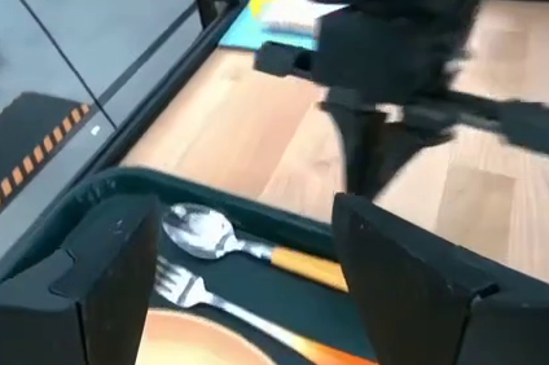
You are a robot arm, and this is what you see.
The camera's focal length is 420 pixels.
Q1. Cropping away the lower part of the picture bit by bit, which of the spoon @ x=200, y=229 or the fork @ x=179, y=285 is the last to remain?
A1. The spoon

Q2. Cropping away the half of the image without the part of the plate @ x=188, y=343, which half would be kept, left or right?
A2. Left

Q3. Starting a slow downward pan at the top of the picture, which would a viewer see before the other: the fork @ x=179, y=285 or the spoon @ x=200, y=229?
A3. The spoon

